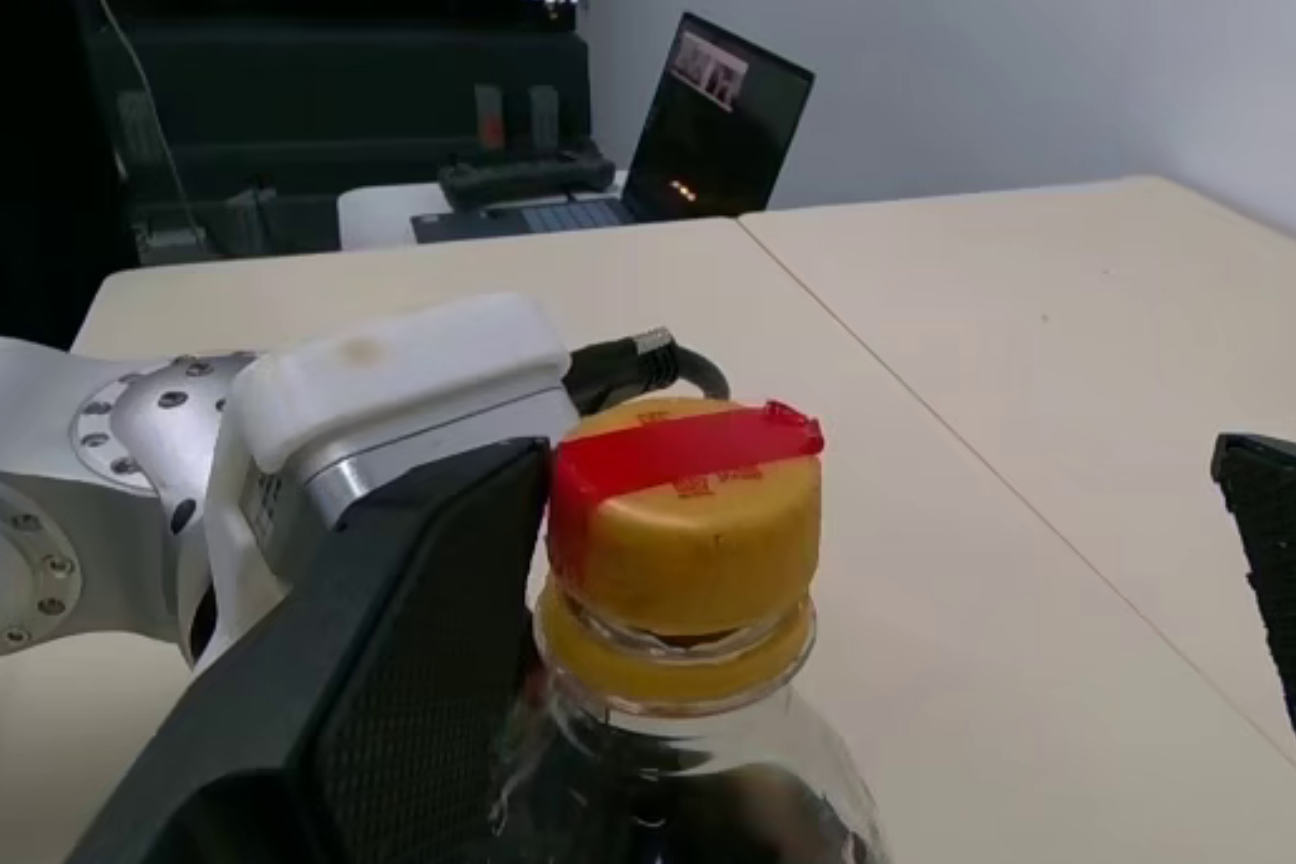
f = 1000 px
I'm wondering how far the yellow cap at pixel (x=686, y=506) is from the open laptop at pixel (x=712, y=111). Report lengths in cm. No need to be exact. -> 89
Camera distance of the yellow cap at pixel (x=686, y=506), in cm? No need to be exact. -> 9
How much is the width of the yellow cap at pixel (x=686, y=506), in cm? No need to be exact. -> 3
please estimate depth for the open laptop at pixel (x=712, y=111)
Report lengths in cm. No need to be exact. -> 94
